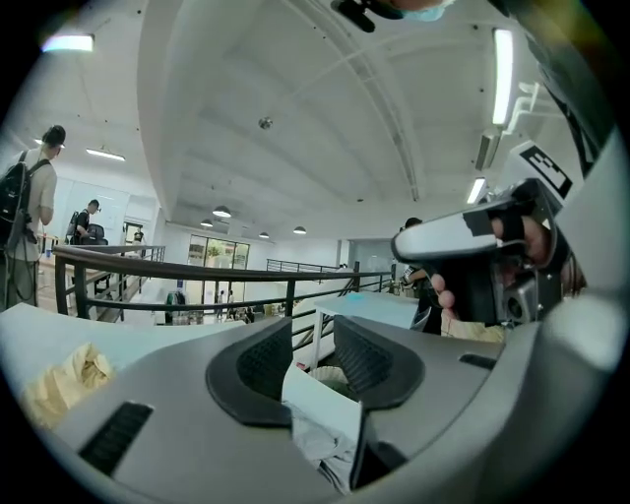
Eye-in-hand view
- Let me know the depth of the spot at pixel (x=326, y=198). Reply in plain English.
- The spot at pixel (x=326, y=198) lies at roughly 5.35 meters from the camera.
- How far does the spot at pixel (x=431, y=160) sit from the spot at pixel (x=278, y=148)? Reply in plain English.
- The distance from the spot at pixel (x=278, y=148) to the spot at pixel (x=431, y=160) is 3.46 meters.
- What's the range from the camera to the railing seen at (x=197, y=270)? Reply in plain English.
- The estimated depth of the railing seen at (x=197, y=270) from the camera is 0.69 meters.
